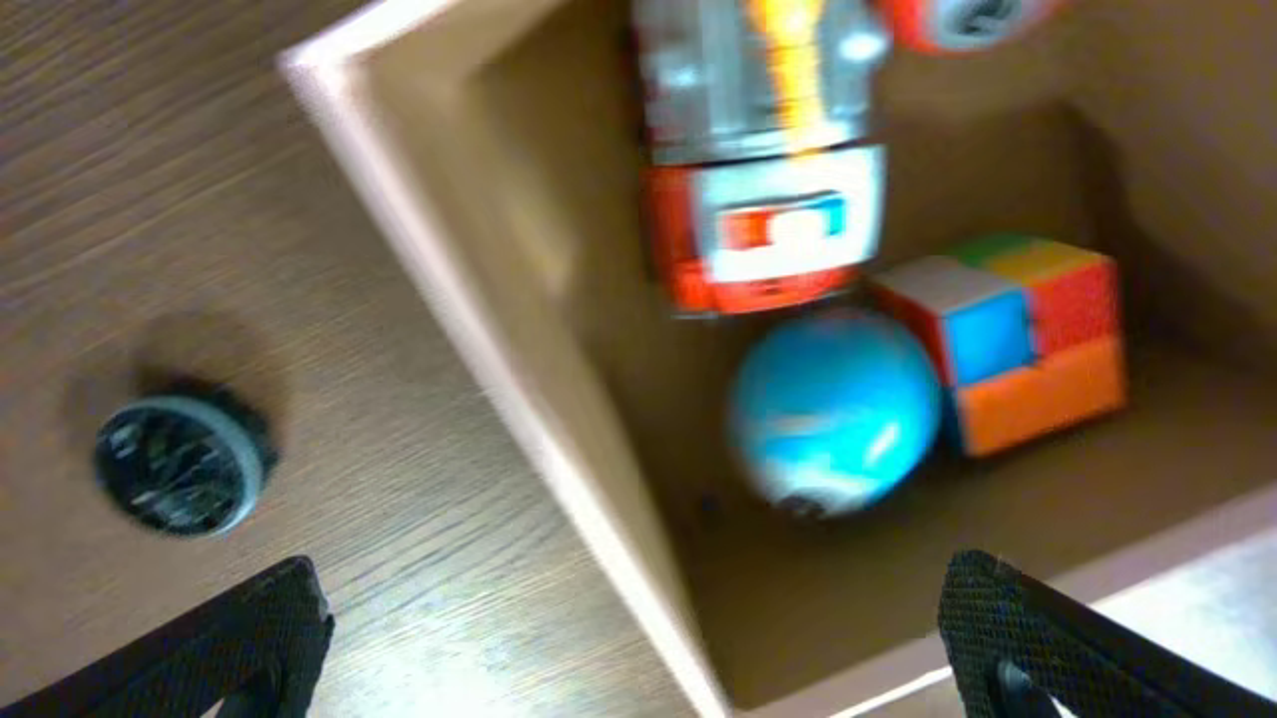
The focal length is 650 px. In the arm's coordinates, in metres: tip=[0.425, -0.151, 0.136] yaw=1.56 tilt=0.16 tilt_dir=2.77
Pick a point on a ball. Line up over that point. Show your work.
Ball: at (835, 391)
Where the gripper would land: (615, 330)
Offset right in the picture ≈ 0.062 m
Offset up in the picture ≈ -0.003 m
Picture right, in the arm's axes = (cos(yaw), sin(yaw)) = (cos(1.56), sin(1.56)) = (0.011, 1.000)
Picture up, in the arm's axes = (-sin(yaw), cos(yaw)) = (-1.000, 0.011)
Move = offset right · picture right + offset up · picture up = 0.062 · (0.011, 1.000) + (-0.003) · (-1.000, 0.011) = (0.004, 0.062) m
Goal = tip + move = (0.425, -0.151) + (0.004, 0.062) = (0.429, -0.089) m
Distance to move = √(0.004² + 0.062²) = 0.062 m
Already lined up (within 0.02 m)? 0.062 ≥ 0.02, so no
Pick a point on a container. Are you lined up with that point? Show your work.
Container: at (1084, 136)
Where the gripper would land: (615, 330)
Offset right in the picture ≈ 0.155 m
Offset up in the picture ≈ 0.069 m
Picture right, in the arm's axes = (cos(yaw), sin(yaw)) = (cos(1.56), sin(1.56)) = (0.011, 1.000)
Picture up, in the arm's axes = (-sin(yaw), cos(yaw)) = (-1.000, 0.011)
Move = offset right · picture right + offset up · picture up = 0.155 · (0.011, 1.000) + 0.069 · (-1.000, 0.011) = (-0.067, 0.156) m
Goal = tip + move = (0.425, -0.151) + (-0.067, 0.156) = (0.358, 0.005) m
Distance to move = √((-0.067)² + 0.156²) = 0.170 m
Lined up (within 0.02 m)? 0.170 ≥ 0.02, so no
